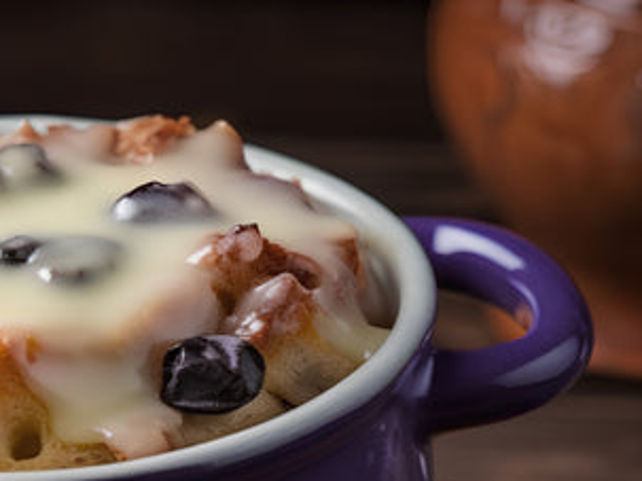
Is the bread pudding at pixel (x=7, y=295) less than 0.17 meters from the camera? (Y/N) N
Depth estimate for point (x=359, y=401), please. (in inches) about 15.8 inches
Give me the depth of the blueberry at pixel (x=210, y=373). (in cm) about 40.2 centimeters
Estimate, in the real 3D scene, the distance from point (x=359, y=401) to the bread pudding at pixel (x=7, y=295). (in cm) about 4.9 centimeters
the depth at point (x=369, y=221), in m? about 0.448 meters
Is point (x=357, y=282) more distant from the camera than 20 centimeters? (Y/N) Y
